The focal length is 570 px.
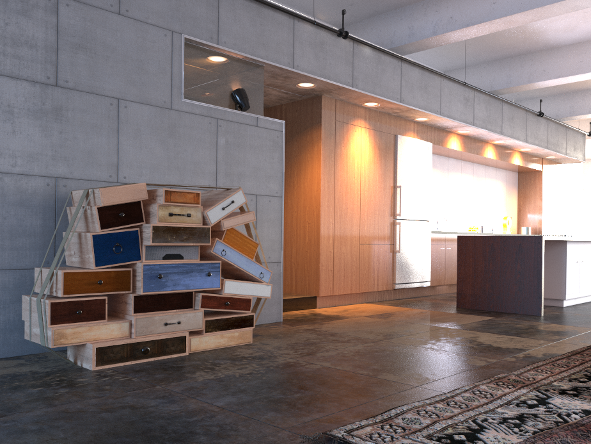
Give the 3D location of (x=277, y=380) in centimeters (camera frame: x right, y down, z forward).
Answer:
(-11, 99, 349)

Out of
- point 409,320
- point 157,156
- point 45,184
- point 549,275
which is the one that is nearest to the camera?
point 45,184

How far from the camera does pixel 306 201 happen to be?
7389mm

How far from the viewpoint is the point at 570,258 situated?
25.0 feet

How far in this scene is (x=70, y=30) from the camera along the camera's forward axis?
4.54 meters

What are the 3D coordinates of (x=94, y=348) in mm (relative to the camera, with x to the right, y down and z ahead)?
(-1327, 834, 3769)

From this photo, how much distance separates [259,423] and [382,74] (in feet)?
18.5

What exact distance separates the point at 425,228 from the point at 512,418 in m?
6.24

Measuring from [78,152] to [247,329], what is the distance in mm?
1962

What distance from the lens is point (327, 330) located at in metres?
5.47

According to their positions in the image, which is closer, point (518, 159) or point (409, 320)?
point (409, 320)

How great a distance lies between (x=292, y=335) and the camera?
5.17 meters

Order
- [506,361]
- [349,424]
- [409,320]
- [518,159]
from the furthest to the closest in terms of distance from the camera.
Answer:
[518,159] > [409,320] > [506,361] > [349,424]

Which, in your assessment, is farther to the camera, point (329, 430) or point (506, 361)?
point (506, 361)

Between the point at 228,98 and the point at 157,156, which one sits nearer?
the point at 157,156

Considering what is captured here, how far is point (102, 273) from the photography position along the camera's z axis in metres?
3.96

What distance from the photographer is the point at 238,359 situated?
4105 millimetres

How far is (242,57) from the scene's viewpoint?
5.83 meters

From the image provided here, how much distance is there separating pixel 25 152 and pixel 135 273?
122cm

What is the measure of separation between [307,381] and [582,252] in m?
6.03

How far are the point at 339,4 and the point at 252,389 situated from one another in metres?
5.76

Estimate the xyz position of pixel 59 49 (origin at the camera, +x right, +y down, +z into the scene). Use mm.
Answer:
(-1810, -1316, 4471)

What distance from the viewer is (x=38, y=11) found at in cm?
437
